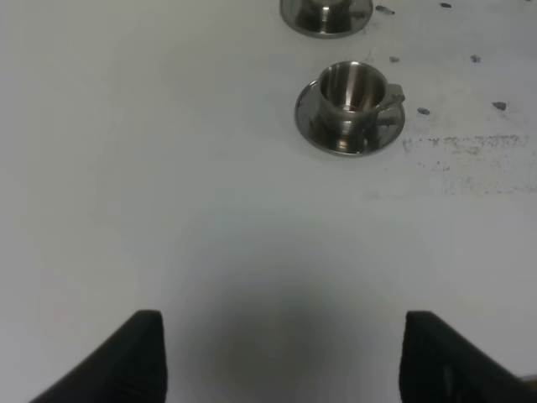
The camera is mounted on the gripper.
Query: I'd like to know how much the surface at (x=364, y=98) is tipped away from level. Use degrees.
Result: 63
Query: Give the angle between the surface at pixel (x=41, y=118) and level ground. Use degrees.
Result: 0
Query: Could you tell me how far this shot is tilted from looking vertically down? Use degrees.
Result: 32
